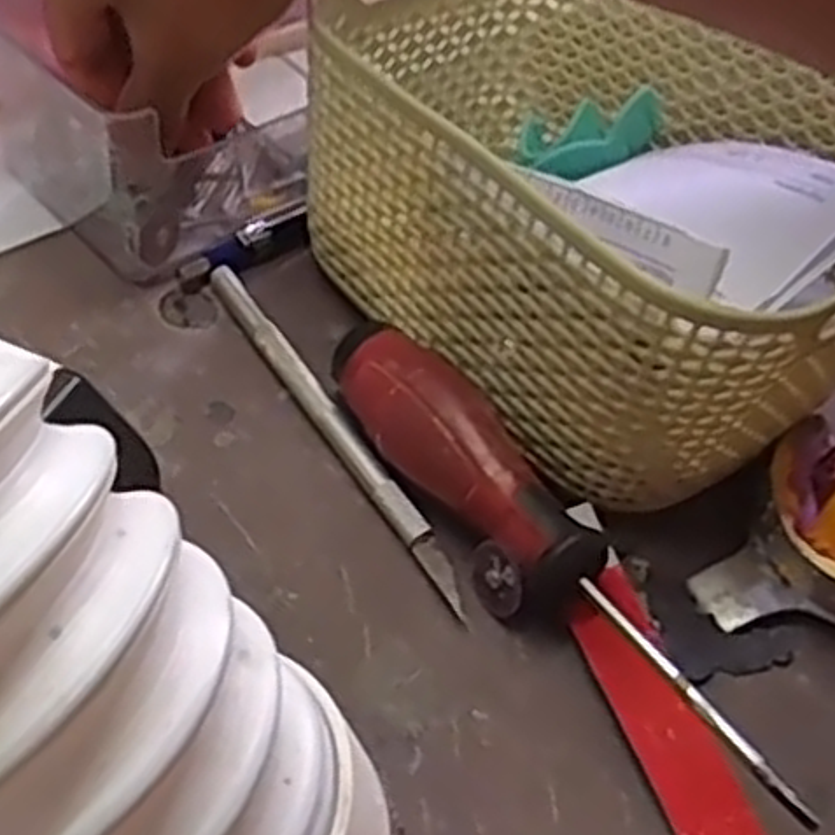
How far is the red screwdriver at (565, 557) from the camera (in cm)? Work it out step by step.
Edges: (373, 324), (805, 826)
True span across the view ≈ 16.4 cm
Span in the image = √((805 − 373)² + (826 − 324)²) = 662 px
Focal length ≈ 1120 px
Distance = focal length × true span / span in the image = 1120 × 16.4 / 662 = 27.7 cm
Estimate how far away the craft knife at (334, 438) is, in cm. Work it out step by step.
Edges: (216, 268), (461, 598)
True span across the view ≈ 11.6 cm
Span in the image = √((461 − 216)² + (598 − 268)²) = 411 px
Distance = focal length × true span / span in the image = 1120 × 11.6 / 411 = 31.6 cm
